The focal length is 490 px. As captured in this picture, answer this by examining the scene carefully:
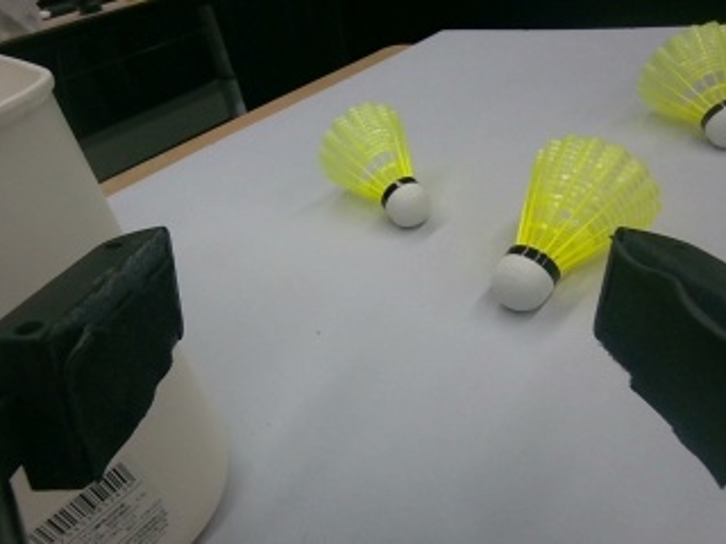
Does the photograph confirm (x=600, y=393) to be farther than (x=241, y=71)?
No

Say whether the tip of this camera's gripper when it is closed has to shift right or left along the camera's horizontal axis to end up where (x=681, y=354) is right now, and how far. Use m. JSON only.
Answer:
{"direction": "right", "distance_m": 0.045}

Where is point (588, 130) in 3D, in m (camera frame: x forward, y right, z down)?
(0.371, 0.170, -0.107)

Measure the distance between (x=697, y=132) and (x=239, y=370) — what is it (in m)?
0.340

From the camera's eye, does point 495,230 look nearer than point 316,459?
No

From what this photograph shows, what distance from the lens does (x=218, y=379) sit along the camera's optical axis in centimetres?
23.0

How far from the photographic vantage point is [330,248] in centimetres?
30.4

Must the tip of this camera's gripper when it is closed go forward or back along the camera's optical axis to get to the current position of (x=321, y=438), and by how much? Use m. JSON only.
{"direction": "forward", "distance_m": 0.088}

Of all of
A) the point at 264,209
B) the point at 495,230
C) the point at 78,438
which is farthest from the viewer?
the point at 264,209

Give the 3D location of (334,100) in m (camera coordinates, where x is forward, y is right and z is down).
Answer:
(0.536, -0.031, -0.186)

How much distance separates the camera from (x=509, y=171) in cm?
34.3

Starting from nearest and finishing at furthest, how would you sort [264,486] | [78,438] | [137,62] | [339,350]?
[78,438]
[264,486]
[339,350]
[137,62]

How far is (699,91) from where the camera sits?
31.9cm

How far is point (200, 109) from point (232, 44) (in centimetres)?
26.8

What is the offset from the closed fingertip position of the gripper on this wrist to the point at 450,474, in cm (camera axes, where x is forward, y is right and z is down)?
(6.7, 2.8, 7.7)

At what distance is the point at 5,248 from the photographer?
101 mm

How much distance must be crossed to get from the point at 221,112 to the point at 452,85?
1595 millimetres

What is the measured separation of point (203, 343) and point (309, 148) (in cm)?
23.9

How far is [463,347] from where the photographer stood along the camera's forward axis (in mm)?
221

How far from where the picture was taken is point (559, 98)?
0.432 m

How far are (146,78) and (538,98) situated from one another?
1.638m

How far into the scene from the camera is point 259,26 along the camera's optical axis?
1.839m

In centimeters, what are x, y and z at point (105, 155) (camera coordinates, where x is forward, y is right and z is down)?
(165.8, -87.7, -39.8)

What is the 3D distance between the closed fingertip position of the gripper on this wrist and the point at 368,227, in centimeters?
20.8

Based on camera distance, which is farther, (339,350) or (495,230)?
(495,230)

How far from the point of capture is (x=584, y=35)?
56.7 centimetres

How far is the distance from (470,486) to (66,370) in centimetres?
14.5
